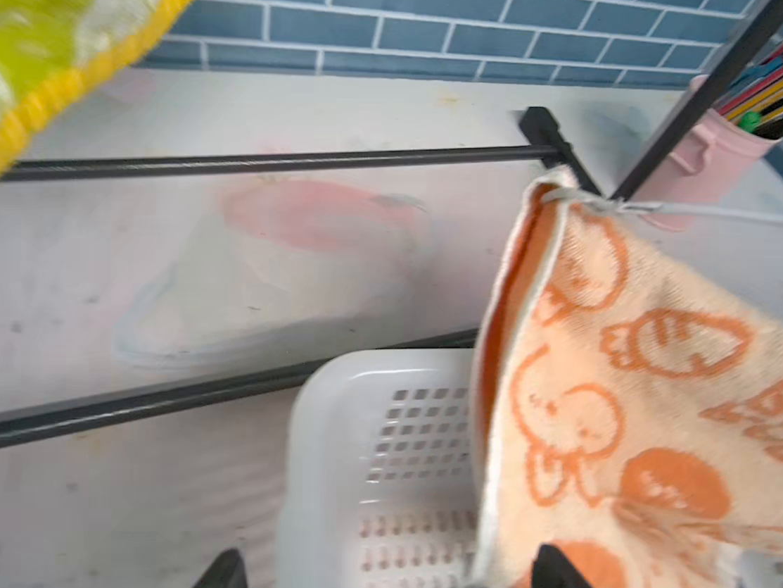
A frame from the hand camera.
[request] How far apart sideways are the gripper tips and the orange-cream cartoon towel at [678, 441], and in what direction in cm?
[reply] right by 12.9 cm
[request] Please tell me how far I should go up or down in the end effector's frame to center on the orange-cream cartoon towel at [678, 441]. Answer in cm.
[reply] down by 6.5 cm
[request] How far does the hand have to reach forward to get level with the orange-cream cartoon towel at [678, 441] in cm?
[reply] approximately 9.6 cm
